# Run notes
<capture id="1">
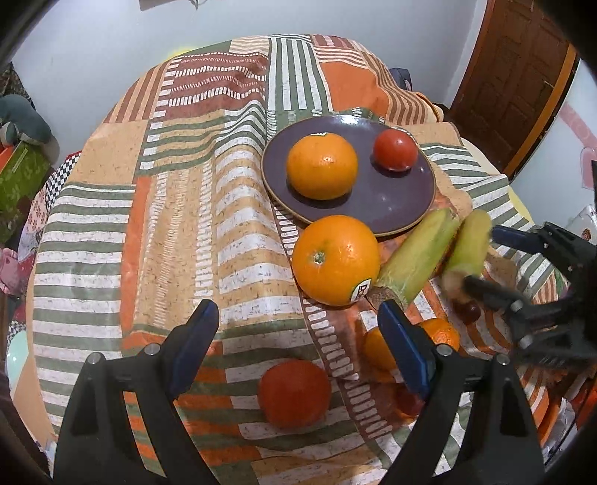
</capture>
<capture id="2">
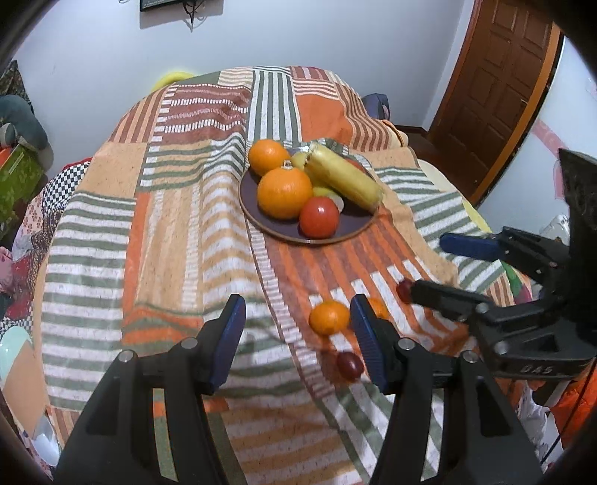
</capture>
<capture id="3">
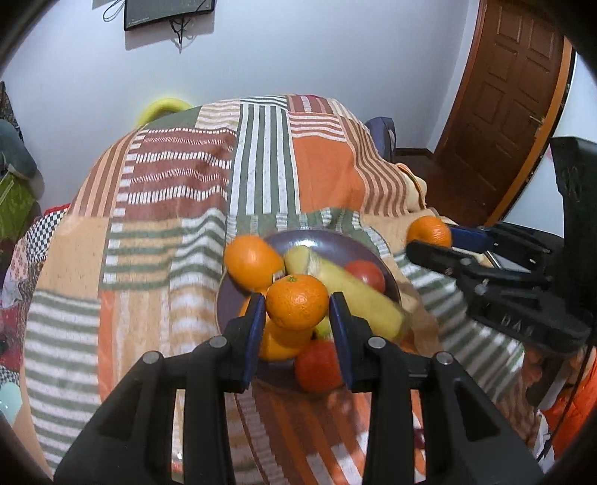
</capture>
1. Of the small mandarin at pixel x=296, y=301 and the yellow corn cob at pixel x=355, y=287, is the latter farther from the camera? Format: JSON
{"value": true}
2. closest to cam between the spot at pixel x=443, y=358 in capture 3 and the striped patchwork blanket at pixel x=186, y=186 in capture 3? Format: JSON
{"value": "spot at pixel x=443, y=358 in capture 3"}
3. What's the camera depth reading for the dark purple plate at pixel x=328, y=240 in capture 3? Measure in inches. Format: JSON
{"value_in": 11.0}
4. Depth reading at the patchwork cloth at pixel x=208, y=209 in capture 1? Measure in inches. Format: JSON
{"value_in": 8.4}
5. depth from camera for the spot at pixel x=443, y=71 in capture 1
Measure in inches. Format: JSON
{"value_in": 48.7}
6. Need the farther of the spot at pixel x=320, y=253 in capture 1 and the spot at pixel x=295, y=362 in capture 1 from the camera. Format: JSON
{"value": "spot at pixel x=320, y=253 in capture 1"}
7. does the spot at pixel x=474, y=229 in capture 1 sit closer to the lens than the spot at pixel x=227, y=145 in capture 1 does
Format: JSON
{"value": true}
